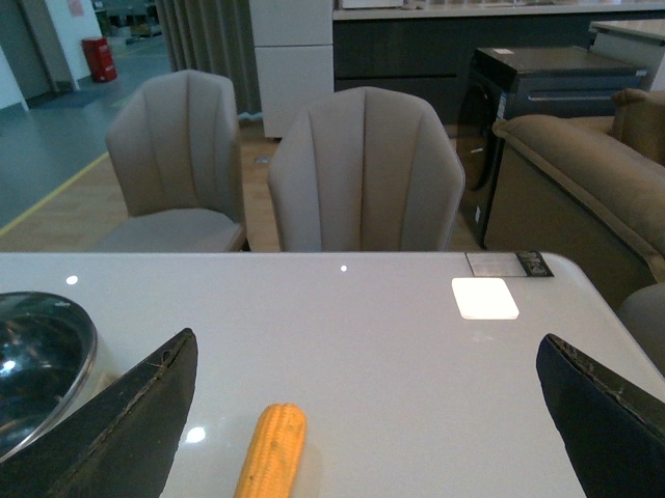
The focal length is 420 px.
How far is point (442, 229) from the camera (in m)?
0.933
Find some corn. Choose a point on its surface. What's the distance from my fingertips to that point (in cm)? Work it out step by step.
Where the fingertips would meet: at (365, 346), depth ≈ 10.0 cm
Corn: at (272, 451), depth ≈ 37.7 cm
Forward = object depth − fingertip depth = 37.7 − 10.0 = 27.7 cm
Right of the fingertips ≈ -6.3 cm
Down from the fingertips ≈ 15.9 cm
Total distance = √(forward² + right² + down²) = √(27.7² + (-6.3)² + 15.9²) = 32.6 cm
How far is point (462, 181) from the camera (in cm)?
90.1
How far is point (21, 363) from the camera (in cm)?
45.8
